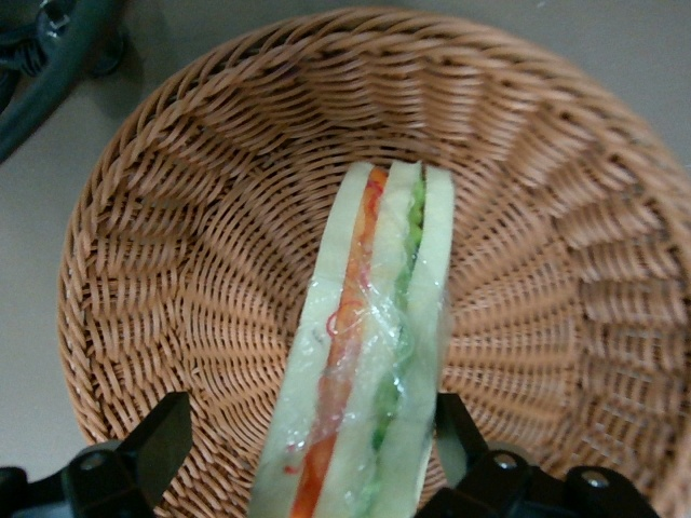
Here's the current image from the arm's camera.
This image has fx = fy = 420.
From the camera, how far is the sandwich located at 362,357 in m?
Answer: 0.142 m
Measure how far the sandwich located at 362,357 and the point at 329,368 are from each other. (Unit: m)
Answer: 0.012 m
Which one is closer to the lens, the point at 165,340 or the point at 329,368, in this image?
Answer: the point at 329,368
